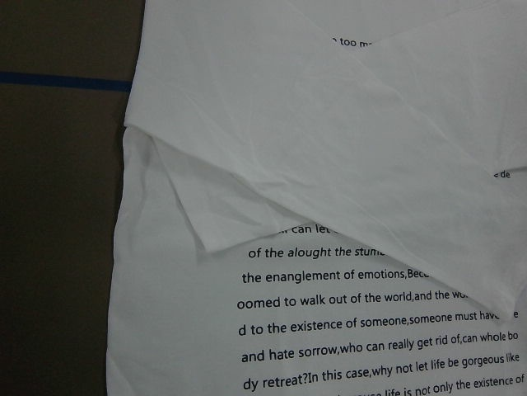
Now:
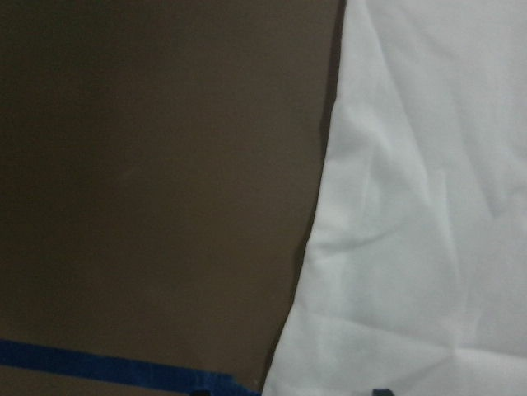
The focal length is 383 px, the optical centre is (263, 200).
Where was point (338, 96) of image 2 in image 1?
out of view
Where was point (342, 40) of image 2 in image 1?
[108, 382]
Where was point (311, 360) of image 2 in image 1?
out of view
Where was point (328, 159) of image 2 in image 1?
out of view
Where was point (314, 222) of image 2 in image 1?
out of view
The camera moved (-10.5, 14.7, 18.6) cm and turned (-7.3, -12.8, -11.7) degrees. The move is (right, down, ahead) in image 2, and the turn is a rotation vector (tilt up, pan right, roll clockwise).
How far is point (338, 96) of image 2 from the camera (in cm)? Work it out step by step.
Same point in image 1: out of view, so can't triangulate
Depth ≈ 15.4 cm
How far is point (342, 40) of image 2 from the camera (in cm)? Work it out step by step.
Same point in image 1: (108, 382)
Lens distortion: small
With the camera's turn undone = (108, 382) rotated by (7.3, 12.8, 11.7) degrees = (180, 293)
Shift in y = 293 - 40 = 253 px
Pixels from centre = 293 - 200 = 93 px
Depth = (focal length × move down - pixels from centre × move ahead) / shift = (383 × 14.7 - 93 × 18.6) / 253 = (5630.1 - 1729.8) / 253 = 3900.3 / 253 = 15.4 cm
